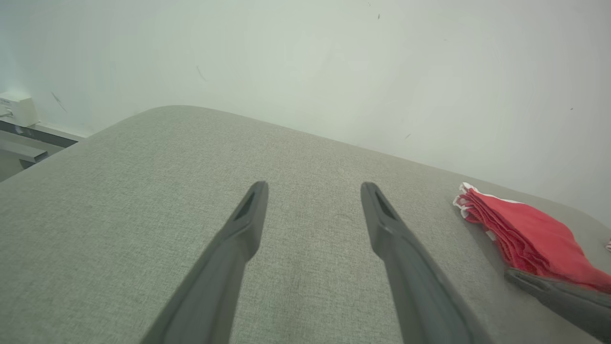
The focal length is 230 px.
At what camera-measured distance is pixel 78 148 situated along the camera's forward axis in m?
0.288

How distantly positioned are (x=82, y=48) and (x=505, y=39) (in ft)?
3.480

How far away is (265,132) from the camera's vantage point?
0.420 m

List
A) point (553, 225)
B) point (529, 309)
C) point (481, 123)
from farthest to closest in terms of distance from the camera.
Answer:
1. point (481, 123)
2. point (553, 225)
3. point (529, 309)

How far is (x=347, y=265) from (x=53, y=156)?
37.3 cm

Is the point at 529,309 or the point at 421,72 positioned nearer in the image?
the point at 529,309

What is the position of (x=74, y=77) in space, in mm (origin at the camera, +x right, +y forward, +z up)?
(-660, 618, 297)

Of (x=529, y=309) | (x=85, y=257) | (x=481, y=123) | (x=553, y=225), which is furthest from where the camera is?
(x=481, y=123)

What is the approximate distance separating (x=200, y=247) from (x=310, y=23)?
1.778 feet

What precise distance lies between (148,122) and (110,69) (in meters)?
0.414

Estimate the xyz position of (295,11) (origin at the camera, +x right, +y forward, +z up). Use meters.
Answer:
(-0.023, 0.514, 0.387)

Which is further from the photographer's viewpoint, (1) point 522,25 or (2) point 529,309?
(1) point 522,25

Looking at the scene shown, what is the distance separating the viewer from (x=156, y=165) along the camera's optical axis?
0.277 meters

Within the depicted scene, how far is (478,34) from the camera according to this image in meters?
0.507

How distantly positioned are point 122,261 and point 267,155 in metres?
0.212

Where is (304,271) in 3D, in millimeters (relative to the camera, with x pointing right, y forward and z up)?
(-1, 207, -81)

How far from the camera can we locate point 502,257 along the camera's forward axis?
0.273 m

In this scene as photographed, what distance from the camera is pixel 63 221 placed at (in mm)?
193

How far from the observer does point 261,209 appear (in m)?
0.096

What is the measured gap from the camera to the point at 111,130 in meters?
0.341

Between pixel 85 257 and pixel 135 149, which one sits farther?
pixel 135 149

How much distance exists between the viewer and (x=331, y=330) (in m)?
0.176

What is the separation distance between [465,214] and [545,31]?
53.1 centimetres
